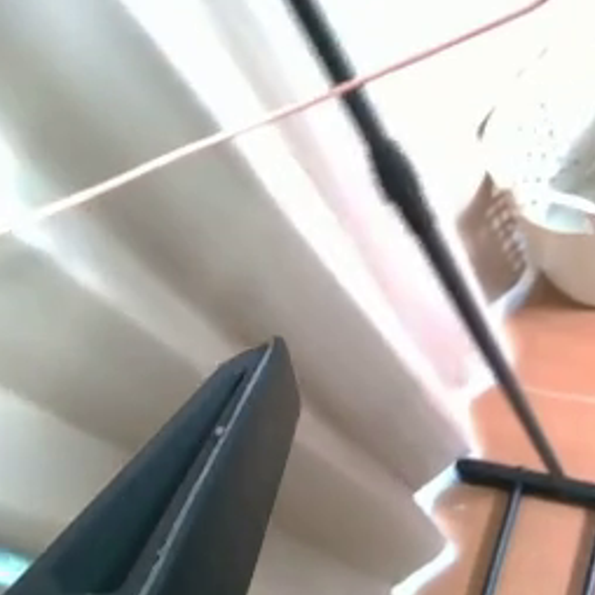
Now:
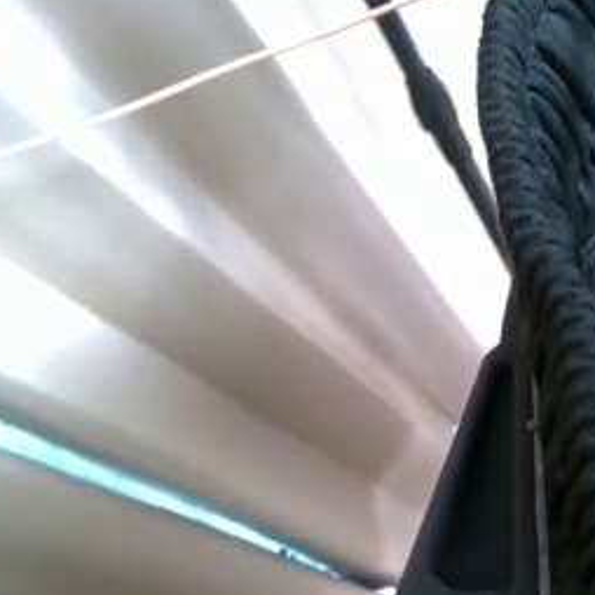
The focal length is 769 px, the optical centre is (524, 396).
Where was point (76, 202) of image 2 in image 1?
[24, 294]
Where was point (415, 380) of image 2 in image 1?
[376, 450]
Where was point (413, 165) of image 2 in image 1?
[374, 235]
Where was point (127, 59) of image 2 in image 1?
[78, 144]
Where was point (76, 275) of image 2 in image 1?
[23, 369]
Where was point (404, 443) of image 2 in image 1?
[366, 516]
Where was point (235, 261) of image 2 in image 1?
[191, 343]
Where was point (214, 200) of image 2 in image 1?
[168, 281]
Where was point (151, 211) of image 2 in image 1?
[103, 298]
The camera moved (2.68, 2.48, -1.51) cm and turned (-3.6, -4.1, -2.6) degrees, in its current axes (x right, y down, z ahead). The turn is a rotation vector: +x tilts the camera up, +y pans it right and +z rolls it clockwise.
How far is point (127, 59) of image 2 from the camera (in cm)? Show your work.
Match in image 1: (78, 144)
Lens distortion: small
With the camera's turn undone = (78, 144) rotated by (3.6, 4.1, 2.6) degrees = (152, 81)
Shift in x = 152 - 127 = 25 px
Pixels from centre = 152 - 524 = -372 px
Depth = (focal length * move right - pixels from centre * move ahead) / shift = (769 * 2.68 - (-372) * (-1.51)) / 25 = (2060.92 - 561.72) / 25 = 1499.2 / 25 = 60.0 cm
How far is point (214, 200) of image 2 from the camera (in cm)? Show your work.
Match in image 1: (168, 281)
Lens distortion: small
With the camera's turn undone = (168, 281) rotated by (3.6, 4.1, 2.6) degrees = (236, 221)
Shift in x = 236 - 214 = 22 px
Pixels from centre = 236 - 524 = -288 px
Depth = (focal length * move right - pixels from centre * move ahead) / shift = (769 * 2.68 - (-288) * (-1.51)) / 22 = (2060.92 - 434.88) / 22 = 1626.04 / 22 = 73.9 cm
